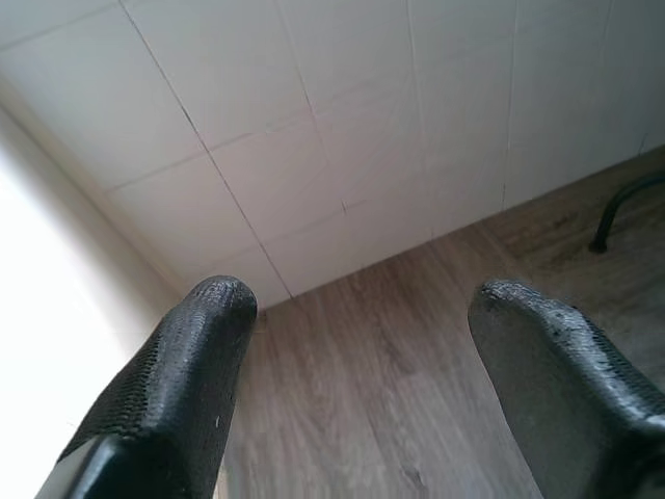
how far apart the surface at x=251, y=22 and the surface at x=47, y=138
13.6 inches
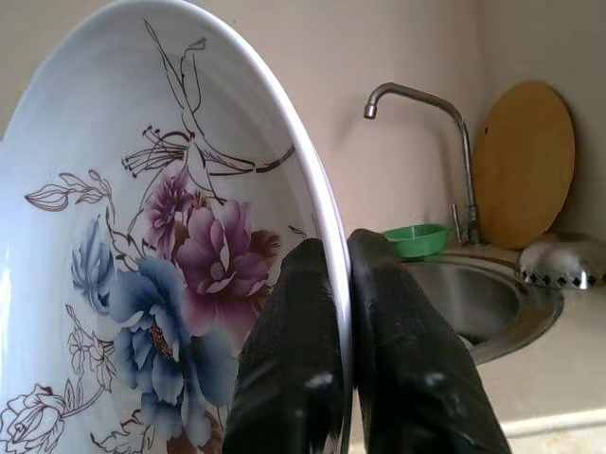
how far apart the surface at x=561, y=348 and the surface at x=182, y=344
14.2 inches
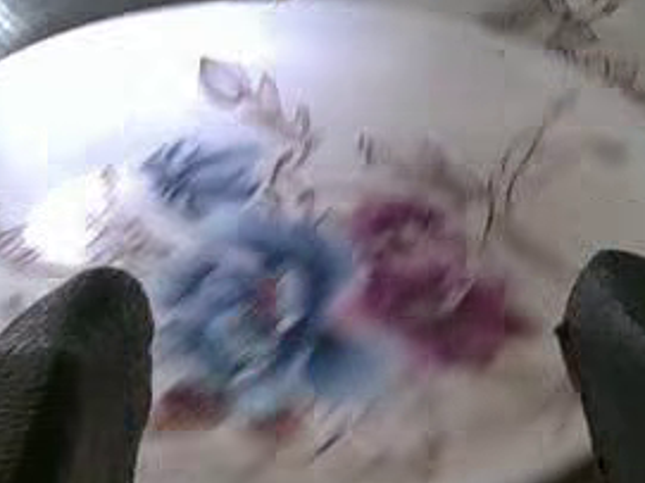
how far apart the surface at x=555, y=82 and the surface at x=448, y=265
2.7 inches
